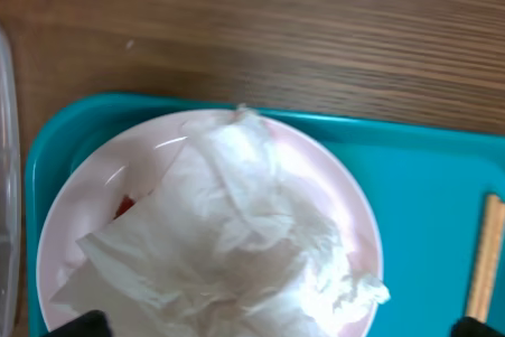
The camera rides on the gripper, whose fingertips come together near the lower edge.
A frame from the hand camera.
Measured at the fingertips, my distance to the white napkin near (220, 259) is 10 centimeters.
